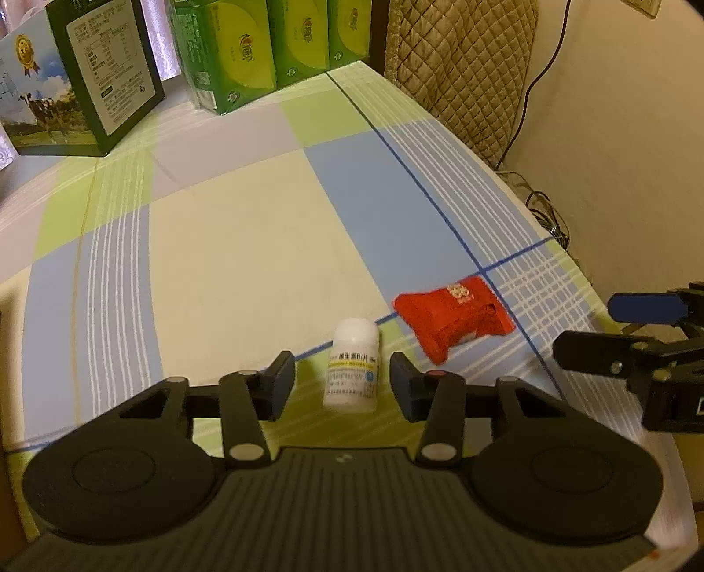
Say whether the surface at (299, 46) sits closer to the lens than the surface at (297, 282) does. no
Quick one: depth of the surface at (179, 182)? Looks like 26.7cm.
Give the depth of the surface at (236, 507) relative to the camera. That's 4.5cm.
